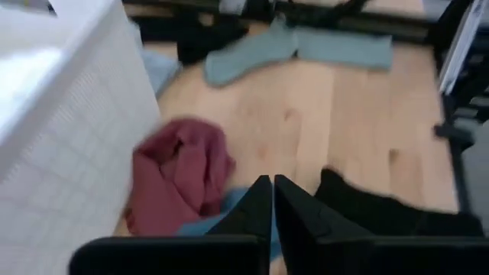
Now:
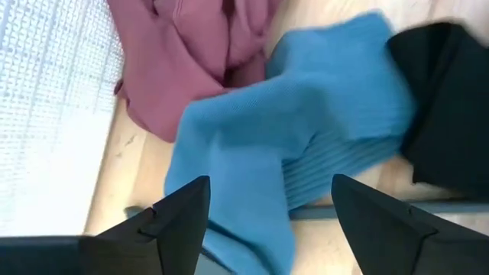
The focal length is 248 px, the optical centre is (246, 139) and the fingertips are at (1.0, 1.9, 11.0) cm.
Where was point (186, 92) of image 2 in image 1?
[180, 217]
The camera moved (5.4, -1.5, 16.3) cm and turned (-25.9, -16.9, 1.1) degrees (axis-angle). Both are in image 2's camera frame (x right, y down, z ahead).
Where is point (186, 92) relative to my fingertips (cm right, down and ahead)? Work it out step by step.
In image 1: (180, 217)
Lens distortion: small
With the camera's turn undone = (180, 217) rotated by (25.9, 16.9, -1.1) degrees = (257, 101)
Parallax in x = 257 - 186 = 71 px
Pixels from centre = 257 - 246 = 11 px
Depth = (focal length · move right - pixels from centre · move ahead) / parallax = (248 · 5.4 - 11 · 16.3) / 71 = (1339.2 - 179.3) / 71 = 1159.9 / 71 = 16.3 cm
Right of the camera = (x - centre x) · depth / focal length = (186 - 246) · 16.3 / 248 = -3.9 cm
Down from the camera = (y - centre y) · depth / focal length = (92 - 139) · 16.3 / 248 = -3.1 cm
Offset = (right, down, depth) - fingertips = (-3.9, -3.1, 16.3) - (1.0, 1.9, 11.0) = (-4.9, -5.0, 5.3) cm
Between the fingers? no
